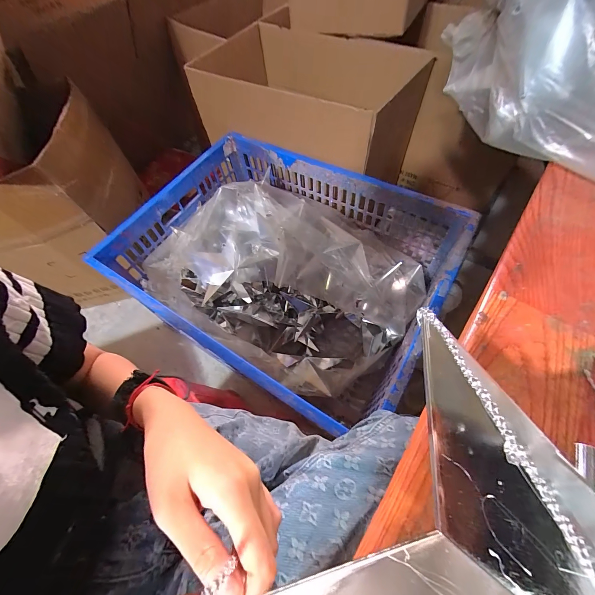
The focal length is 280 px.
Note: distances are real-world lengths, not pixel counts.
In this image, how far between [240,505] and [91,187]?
1.069 meters

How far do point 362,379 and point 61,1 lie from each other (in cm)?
183.3

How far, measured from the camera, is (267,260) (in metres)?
0.833

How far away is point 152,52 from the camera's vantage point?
109.2 centimetres

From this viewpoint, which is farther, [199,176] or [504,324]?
[199,176]

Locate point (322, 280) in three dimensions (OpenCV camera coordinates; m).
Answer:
(0.069, -0.046, 0.776)

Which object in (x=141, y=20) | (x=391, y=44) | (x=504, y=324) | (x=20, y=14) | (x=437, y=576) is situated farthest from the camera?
(x=20, y=14)

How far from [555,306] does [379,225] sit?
0.685m

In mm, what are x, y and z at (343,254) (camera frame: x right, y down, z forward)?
(124, -118, 769)

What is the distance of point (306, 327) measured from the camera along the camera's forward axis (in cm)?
98.5

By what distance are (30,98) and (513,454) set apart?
132.9 cm

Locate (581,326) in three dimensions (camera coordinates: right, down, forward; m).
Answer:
(0.235, 0.024, 0.234)

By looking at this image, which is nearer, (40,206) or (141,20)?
(40,206)

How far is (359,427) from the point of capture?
1.177 ft

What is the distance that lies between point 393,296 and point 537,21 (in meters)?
0.604

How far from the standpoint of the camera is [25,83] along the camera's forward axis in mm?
827

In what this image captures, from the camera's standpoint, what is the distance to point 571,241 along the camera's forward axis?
279 millimetres

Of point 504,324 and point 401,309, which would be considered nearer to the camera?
point 504,324

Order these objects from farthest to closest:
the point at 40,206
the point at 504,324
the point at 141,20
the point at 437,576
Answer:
the point at 141,20, the point at 40,206, the point at 504,324, the point at 437,576

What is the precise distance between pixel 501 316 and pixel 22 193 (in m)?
0.972

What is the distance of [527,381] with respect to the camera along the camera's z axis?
0.214 metres

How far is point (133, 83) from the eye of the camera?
3.752ft

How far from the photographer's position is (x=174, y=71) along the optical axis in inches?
45.60
